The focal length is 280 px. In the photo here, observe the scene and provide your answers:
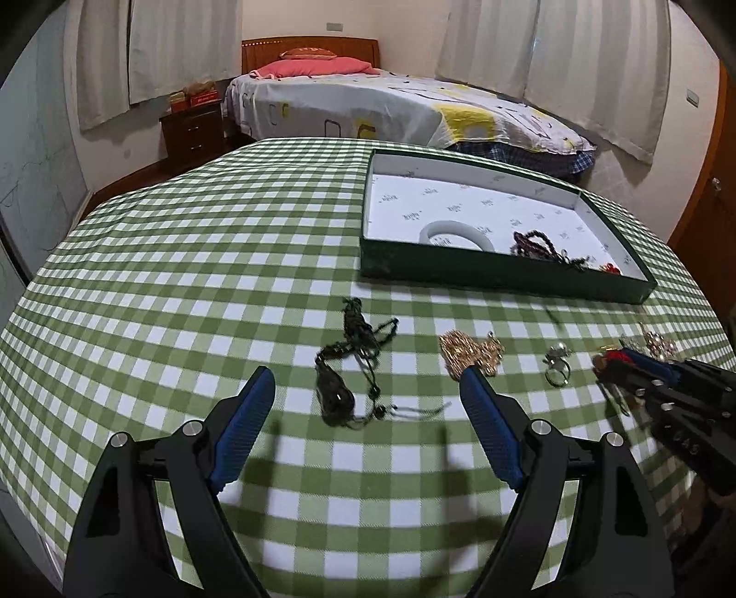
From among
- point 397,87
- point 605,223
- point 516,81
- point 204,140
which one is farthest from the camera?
point 204,140

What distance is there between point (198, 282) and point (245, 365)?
9.2 cm

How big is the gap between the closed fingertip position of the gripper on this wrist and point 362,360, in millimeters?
31

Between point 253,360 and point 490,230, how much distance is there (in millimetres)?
251

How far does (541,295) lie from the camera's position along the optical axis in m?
0.210

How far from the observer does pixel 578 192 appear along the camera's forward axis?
0.326 metres

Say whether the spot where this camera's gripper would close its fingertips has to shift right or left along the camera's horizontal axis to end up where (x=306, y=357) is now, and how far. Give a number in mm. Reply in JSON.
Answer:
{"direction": "left", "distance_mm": 36}

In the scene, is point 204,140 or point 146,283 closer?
point 146,283

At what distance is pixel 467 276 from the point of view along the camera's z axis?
0.202 meters

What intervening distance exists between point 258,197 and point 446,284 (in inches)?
8.93

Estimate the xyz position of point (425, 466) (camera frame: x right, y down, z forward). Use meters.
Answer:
(0.028, 0.084, 0.120)

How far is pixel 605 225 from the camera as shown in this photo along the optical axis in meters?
0.277

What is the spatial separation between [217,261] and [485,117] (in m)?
0.696

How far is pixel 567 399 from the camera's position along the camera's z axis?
0.143m

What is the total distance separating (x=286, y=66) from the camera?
1449 mm

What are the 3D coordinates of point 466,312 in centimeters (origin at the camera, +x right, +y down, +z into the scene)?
(6.9, 1.1, 19.2)

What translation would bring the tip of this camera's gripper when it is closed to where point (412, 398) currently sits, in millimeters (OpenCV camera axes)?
(24, 21, 16)

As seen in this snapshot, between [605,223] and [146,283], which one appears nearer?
[146,283]

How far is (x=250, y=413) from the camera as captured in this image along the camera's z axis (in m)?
0.088

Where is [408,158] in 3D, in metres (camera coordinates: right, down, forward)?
(0.051, -0.177, 0.331)

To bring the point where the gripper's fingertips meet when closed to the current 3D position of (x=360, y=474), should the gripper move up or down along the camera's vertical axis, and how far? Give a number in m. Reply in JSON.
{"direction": "down", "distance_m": 0.050}

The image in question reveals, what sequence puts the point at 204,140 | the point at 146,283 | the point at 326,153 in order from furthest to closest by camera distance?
the point at 204,140
the point at 326,153
the point at 146,283

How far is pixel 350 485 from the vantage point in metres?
0.112

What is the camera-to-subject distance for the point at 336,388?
134 mm

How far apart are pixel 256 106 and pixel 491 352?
166.2 cm

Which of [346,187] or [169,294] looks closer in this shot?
[169,294]

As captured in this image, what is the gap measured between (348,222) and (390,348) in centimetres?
14.0
